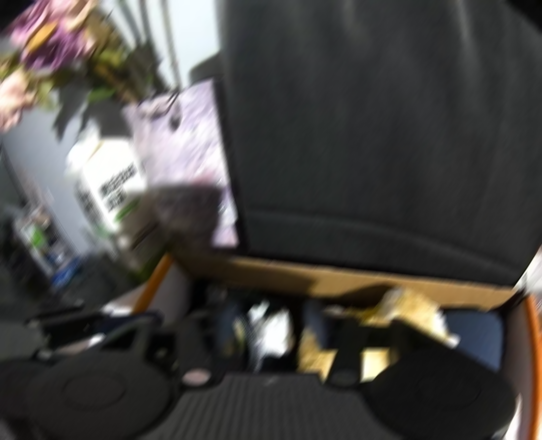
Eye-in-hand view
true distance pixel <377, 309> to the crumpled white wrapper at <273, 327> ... 0.07 m
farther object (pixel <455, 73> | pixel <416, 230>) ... Pixel <416, 230>
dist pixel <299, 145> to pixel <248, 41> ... 0.08 m
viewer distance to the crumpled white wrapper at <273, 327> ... 0.18 m
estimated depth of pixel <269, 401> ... 0.05 m
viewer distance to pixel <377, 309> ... 0.15 m
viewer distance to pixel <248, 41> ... 0.12 m
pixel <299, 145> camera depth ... 0.16 m
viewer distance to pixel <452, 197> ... 0.13 m
